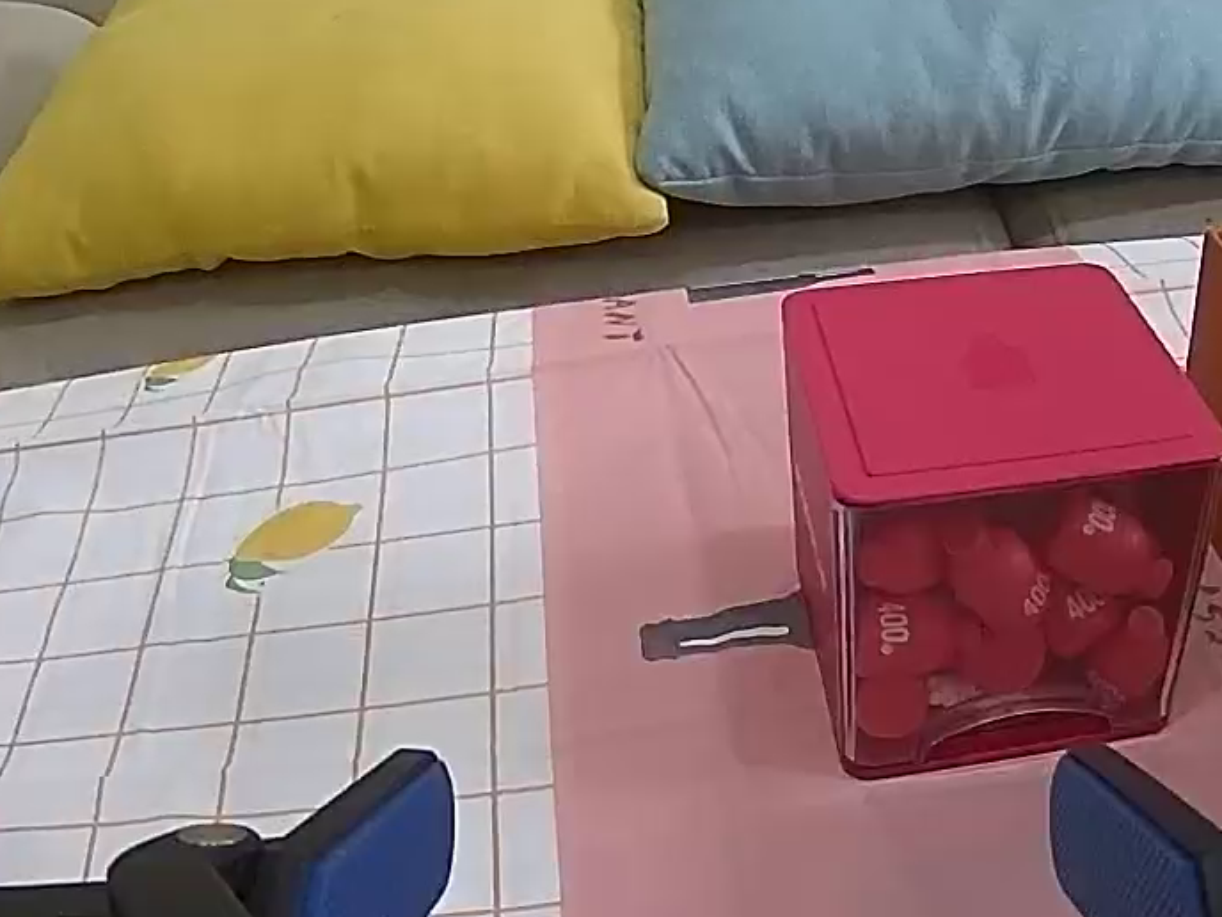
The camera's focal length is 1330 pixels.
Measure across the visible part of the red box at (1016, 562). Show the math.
Actual size ≈ 16.6 cm
Edges: (992, 270), (1032, 751)
Apparent size = sqrt((1032 - 992)^2 + (751 - 270)^2) = 483 px
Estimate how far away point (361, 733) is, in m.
0.46
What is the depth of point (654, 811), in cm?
42.8
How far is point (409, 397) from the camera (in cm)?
63.1
